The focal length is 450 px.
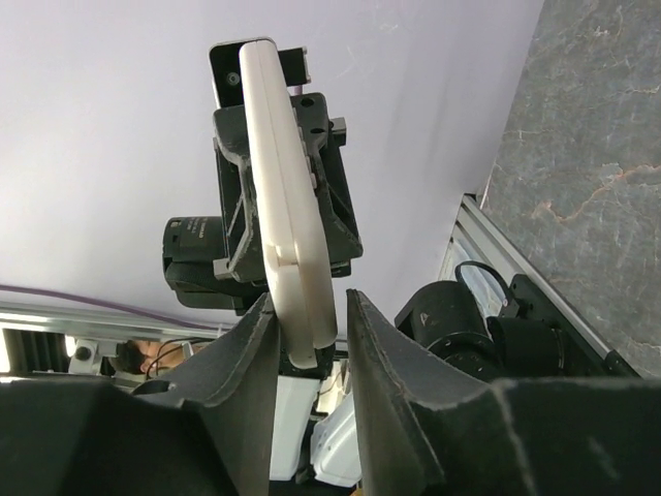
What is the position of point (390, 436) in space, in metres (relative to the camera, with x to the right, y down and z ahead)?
(0.009, 0.028, 0.067)

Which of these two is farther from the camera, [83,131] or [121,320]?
[121,320]

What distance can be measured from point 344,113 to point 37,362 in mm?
3559

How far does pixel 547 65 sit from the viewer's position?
1.615 ft

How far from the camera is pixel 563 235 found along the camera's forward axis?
1.429ft

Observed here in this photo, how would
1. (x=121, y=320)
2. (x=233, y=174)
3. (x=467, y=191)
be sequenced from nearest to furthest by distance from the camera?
1. (x=233, y=174)
2. (x=467, y=191)
3. (x=121, y=320)

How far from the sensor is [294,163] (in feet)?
0.430

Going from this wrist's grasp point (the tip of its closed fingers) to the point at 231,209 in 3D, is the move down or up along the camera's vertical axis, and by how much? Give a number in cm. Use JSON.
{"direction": "up", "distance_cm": 3.8}

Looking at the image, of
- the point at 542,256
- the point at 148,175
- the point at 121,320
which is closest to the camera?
the point at 542,256

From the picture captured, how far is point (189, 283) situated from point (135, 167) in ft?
1.264

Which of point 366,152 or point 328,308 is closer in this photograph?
point 328,308

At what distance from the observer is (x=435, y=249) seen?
28.37 inches

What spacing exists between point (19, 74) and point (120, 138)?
0.465ft

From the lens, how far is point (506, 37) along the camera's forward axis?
57.8 centimetres

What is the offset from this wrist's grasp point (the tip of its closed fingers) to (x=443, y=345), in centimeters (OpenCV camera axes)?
(9.6, 6.0, 20.9)

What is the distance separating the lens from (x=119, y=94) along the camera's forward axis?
1.916 feet

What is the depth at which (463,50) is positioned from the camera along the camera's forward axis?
1.915ft

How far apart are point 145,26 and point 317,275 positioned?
22.36 inches

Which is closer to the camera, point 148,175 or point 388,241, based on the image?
point 148,175

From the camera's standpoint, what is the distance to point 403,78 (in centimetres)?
59.6

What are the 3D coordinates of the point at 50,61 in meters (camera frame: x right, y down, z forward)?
(-0.360, -0.240, 0.559)

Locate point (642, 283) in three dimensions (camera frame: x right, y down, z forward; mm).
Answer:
(232, 26, 335)

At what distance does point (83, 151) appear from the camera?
614 millimetres

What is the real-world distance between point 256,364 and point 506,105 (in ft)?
2.056

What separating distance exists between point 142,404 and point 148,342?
30.37 inches

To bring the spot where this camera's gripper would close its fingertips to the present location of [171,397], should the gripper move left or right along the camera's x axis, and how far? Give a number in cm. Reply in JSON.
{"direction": "left", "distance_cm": 1.8}

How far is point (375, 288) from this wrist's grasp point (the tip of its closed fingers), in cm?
60.7
